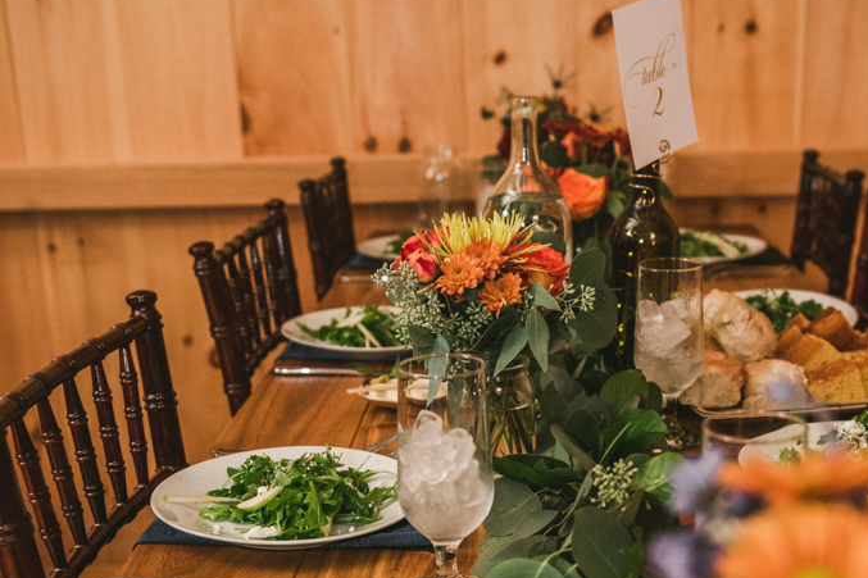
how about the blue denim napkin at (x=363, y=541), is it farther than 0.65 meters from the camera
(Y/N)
Y
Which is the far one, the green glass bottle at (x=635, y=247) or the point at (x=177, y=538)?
Probably the green glass bottle at (x=635, y=247).
